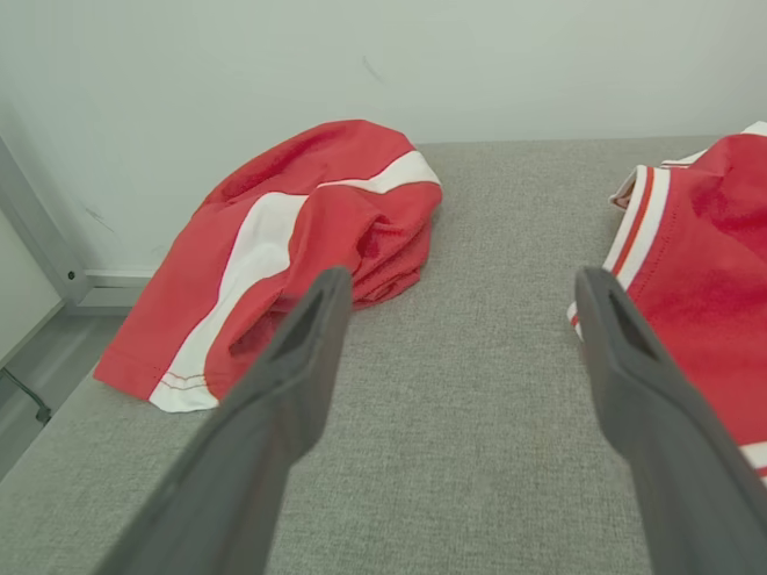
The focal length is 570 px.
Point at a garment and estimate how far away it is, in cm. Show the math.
Pixel: (325, 205)
Opposite edges: (97, 366), (426, 164)
Size in pixels = sqrt((426 - 97)^2 + (366 - 164)^2) = 386 px
Real size ≈ 21.4 cm
Depth = focal length * real size / size in pixels = 570 * 21.4 / 386 = 31.6 cm
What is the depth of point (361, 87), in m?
0.616
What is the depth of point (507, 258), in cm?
31.6
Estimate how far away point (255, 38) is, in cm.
60.2
